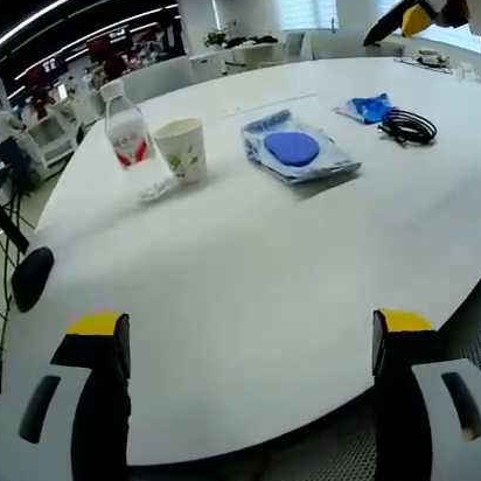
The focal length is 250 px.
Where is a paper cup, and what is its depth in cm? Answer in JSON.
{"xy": [178, 139], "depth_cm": 30.6}
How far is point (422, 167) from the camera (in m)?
0.301
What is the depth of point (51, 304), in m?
0.212
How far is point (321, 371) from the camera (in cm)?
14.2
